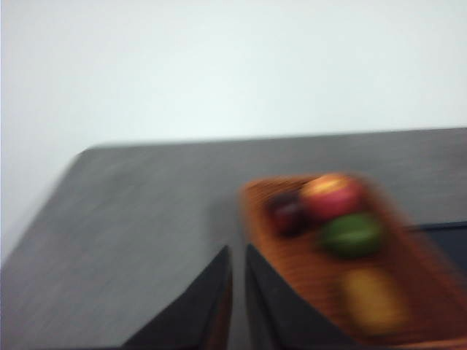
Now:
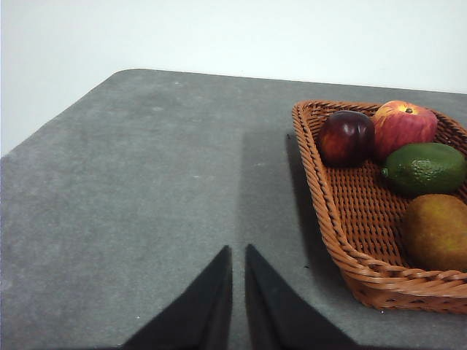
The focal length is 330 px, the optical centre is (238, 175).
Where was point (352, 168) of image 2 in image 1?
[295, 238]
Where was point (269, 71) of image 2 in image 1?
[220, 133]
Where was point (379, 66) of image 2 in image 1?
[313, 118]
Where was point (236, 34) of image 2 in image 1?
[185, 107]
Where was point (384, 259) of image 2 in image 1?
hidden
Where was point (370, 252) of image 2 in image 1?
hidden
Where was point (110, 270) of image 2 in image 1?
out of view
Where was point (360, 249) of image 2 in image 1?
hidden
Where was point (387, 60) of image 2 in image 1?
[319, 113]
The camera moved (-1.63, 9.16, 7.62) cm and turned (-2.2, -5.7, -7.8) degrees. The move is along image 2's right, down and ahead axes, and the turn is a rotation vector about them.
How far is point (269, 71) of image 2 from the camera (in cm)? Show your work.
In image 1: (220, 133)
Lens distortion: small
With the camera's turn undone = (220, 133) rotated by (2.2, 5.7, 7.8) degrees = (260, 120)
Disparity in y = 120 - 71 = 49 px
Pixels from centre = 120 - 175 = -55 px
Depth = (focal length · move down - pixels from centre · move ahead) / disparity = (330 · 9.16 - (-55) · 7.62) / 49 = (3022.8 - (-419.1)) / 49 = 3441.9 / 49 = 70.2 cm
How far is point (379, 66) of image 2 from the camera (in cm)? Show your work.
In image 1: (313, 118)
Lens distortion: small
With the camera's turn undone = (313, 118) rotated by (2.2, 5.7, 7.8) degrees = (357, 116)
Disparity in y = 116 - 66 = 50 px
Pixels from centre = 116 - 175 = -59 px
Depth = (focal length · move down - pixels from centre · move ahead) / disparity = (330 · 9.16 - (-59) · 7.62) / 50 = (3022.8 - (-449.58)) / 50 = 3472.38 / 50 = 69.4 cm
